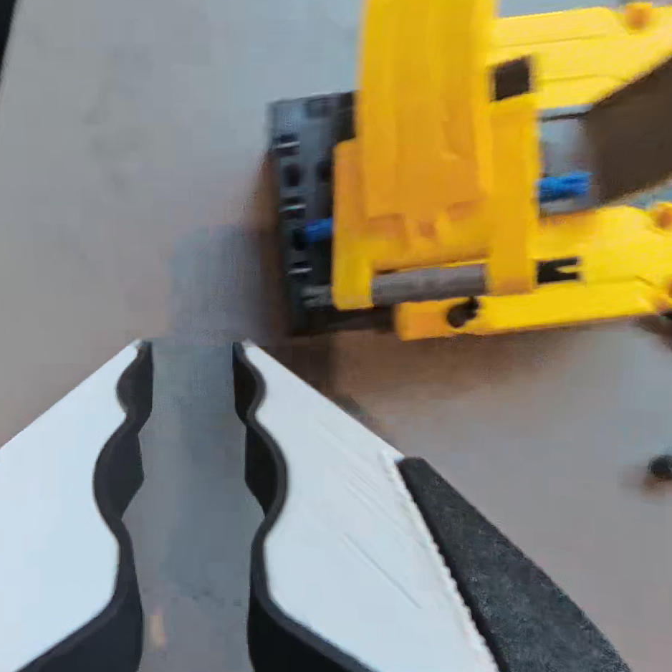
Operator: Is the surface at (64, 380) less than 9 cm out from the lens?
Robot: nope
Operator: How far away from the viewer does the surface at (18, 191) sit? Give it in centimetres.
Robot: 16 cm
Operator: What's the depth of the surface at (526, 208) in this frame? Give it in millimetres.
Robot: 127 mm
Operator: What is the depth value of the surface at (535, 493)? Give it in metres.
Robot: 0.17 m
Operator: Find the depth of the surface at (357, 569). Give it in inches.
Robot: 3 in
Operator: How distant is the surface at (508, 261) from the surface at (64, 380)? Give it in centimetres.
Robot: 12 cm
